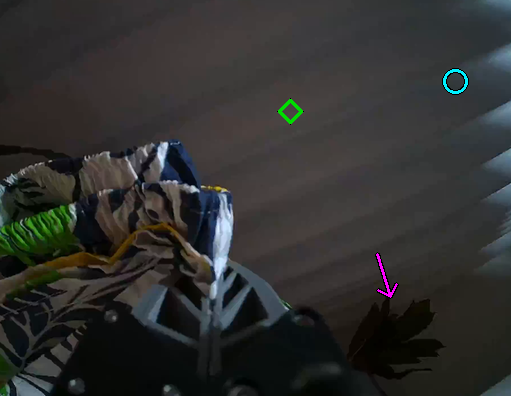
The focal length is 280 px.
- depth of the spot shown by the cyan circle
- Around 848 mm
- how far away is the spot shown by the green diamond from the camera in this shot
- Around 778 mm
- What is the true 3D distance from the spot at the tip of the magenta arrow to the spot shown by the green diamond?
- Around 1135 mm
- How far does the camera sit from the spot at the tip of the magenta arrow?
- Around 1415 mm
